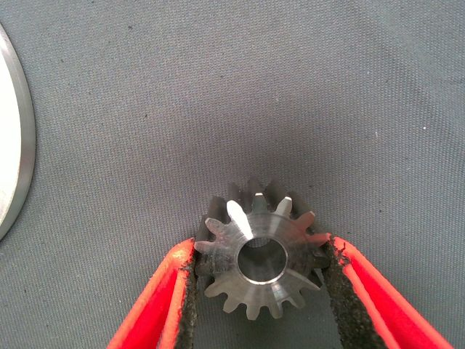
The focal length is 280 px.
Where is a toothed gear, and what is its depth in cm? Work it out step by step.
Position in the image: (262, 257)
Edges: (208, 229), (316, 274)
Apparent size = √((316 − 208)² + (274 − 229)²) = 117 px
True size ≈ 3.7 cm
Depth = focal length × true size ÷ apparent size = 280 × 3.7 ÷ 117 = 8.9 cm
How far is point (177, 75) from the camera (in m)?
0.098
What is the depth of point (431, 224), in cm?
11.0
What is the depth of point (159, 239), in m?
0.109
